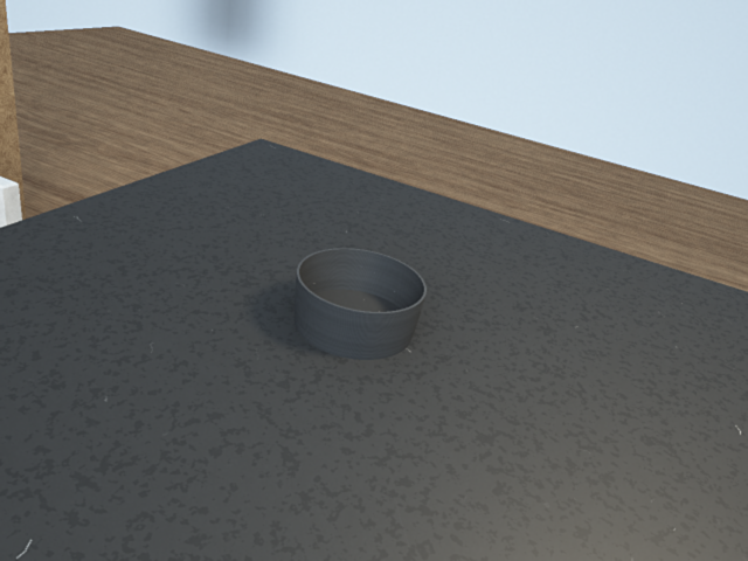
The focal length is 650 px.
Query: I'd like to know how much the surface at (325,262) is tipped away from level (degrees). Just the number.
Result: 88
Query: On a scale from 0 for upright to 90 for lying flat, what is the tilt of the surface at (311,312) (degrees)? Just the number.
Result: 3
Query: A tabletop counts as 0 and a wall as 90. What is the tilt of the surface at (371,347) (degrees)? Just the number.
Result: 85
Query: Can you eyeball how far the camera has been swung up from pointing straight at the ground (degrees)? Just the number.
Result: 62
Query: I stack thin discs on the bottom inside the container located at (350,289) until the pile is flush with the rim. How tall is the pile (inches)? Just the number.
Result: 1.4
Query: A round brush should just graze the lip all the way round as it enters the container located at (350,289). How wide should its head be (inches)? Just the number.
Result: 3.6
